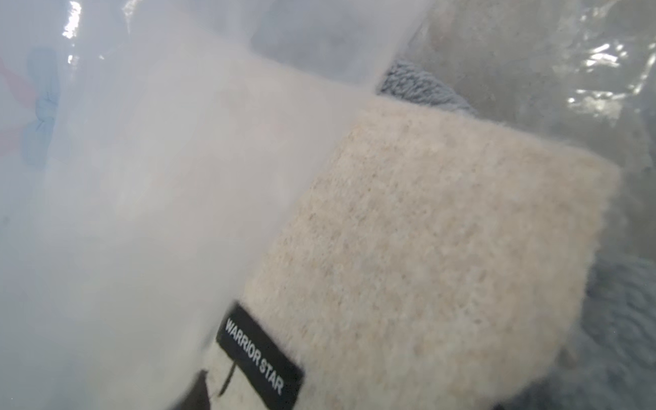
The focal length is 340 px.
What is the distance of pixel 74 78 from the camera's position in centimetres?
46.9

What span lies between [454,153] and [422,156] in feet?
0.04

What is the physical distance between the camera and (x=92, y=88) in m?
0.48

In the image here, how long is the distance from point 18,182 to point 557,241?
586 mm

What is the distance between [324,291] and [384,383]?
3.4cm

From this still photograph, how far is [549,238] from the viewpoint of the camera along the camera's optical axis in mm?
93

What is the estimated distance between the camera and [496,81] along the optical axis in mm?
154

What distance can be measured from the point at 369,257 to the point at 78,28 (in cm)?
54.8

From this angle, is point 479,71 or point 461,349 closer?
point 461,349

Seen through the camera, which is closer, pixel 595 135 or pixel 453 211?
pixel 453 211

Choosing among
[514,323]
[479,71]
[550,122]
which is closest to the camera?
[514,323]

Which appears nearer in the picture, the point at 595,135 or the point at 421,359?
the point at 421,359

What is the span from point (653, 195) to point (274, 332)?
0.457 ft

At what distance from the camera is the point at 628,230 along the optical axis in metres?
0.12

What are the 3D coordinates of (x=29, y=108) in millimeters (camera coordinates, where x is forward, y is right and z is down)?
(441, -380, -115)

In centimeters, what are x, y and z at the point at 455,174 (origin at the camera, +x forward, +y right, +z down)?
(11.2, 4.2, -0.9)

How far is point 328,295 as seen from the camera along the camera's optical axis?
0.12 m

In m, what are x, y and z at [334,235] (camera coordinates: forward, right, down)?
(0.124, 0.002, 0.010)

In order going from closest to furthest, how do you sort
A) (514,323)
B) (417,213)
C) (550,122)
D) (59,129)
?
(514,323)
(417,213)
(550,122)
(59,129)

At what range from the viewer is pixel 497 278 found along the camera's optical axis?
0.09 meters

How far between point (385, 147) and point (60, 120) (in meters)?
0.52

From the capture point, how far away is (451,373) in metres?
0.08

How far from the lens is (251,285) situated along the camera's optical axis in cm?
14.2
